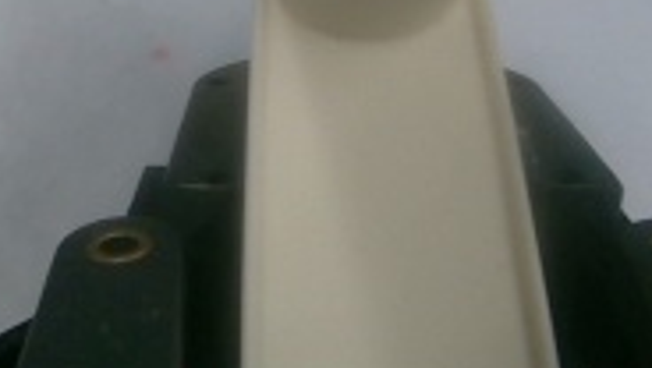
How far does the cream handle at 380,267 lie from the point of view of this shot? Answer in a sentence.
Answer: In this image, the depth of the cream handle at 380,267 is roughly 7.7 centimetres.
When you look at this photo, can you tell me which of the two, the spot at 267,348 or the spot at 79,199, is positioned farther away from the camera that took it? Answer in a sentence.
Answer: Checking the spot at 267,348 against the spot at 79,199, the farther from the camera turns out to be the spot at 79,199.
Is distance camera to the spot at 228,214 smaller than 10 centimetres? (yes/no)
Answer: yes
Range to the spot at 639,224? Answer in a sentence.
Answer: The spot at 639,224 sits 7.7 centimetres from the camera.
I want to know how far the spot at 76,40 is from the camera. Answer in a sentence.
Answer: Along the camera's viewing axis, the spot at 76,40 is 16.7 centimetres out.
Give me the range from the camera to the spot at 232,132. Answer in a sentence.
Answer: The spot at 232,132 lies at roughly 9.1 centimetres from the camera.
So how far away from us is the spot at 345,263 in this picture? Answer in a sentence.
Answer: The scene depth at the spot at 345,263 is 7.8 centimetres.
